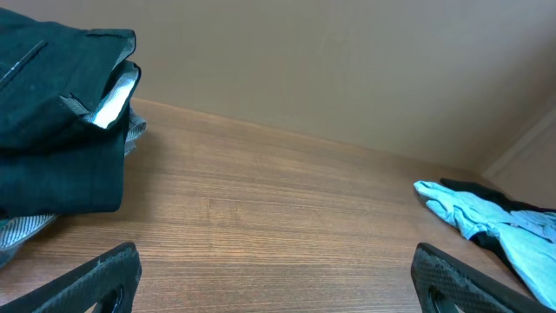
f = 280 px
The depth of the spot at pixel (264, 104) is 63 centimeters.
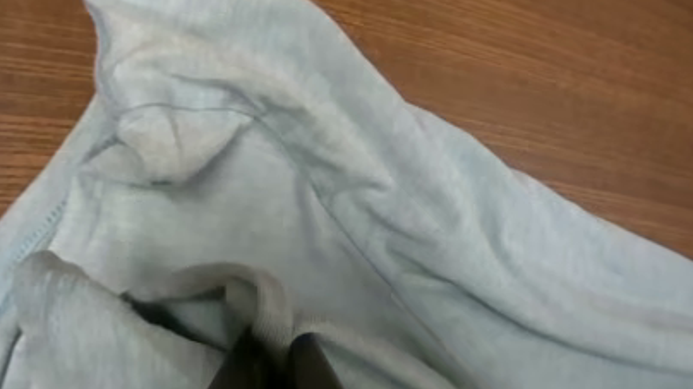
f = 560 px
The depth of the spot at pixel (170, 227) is 20 centimeters.
